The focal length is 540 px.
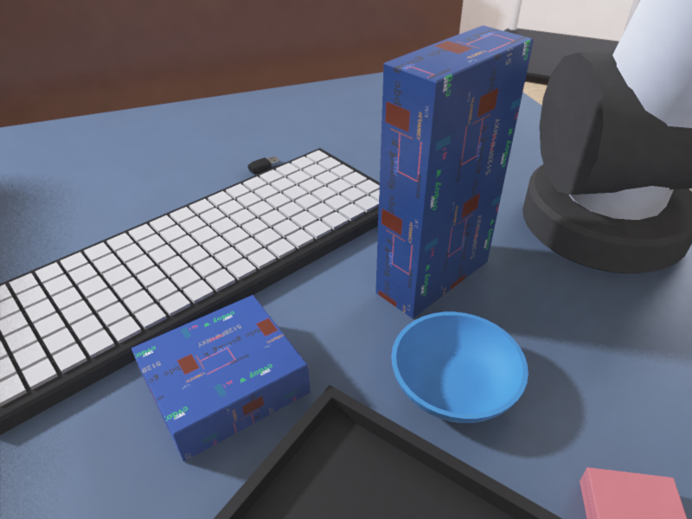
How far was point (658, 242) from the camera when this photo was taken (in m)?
0.416

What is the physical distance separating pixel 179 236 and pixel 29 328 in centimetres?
12.9

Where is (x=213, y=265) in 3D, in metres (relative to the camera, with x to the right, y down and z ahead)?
(-0.104, 0.004, 0.425)

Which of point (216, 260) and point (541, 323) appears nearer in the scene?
point (541, 323)

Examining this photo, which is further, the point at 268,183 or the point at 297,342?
the point at 268,183

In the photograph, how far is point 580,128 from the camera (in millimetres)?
400

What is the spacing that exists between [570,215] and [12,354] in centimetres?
42.2

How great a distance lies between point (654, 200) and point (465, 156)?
186 mm

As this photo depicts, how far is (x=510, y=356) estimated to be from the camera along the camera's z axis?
352mm

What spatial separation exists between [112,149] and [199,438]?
40.6 cm

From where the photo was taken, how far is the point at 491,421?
0.336m

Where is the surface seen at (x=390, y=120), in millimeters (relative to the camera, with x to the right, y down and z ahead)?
(26, -82, 323)

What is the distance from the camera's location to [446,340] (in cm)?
37.5

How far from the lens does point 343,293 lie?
424 mm

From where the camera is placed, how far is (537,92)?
265.4 cm

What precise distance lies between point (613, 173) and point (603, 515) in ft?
0.763

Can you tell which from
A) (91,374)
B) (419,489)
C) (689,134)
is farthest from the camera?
(689,134)

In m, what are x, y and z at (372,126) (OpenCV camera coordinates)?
(0.031, -0.155, 0.637)

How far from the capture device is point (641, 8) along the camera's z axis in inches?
13.83

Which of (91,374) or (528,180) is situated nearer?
(91,374)

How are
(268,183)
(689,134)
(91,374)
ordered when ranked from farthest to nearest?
(268,183)
(689,134)
(91,374)

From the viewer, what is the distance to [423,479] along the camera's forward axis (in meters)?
0.305

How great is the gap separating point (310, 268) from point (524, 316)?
0.170 metres
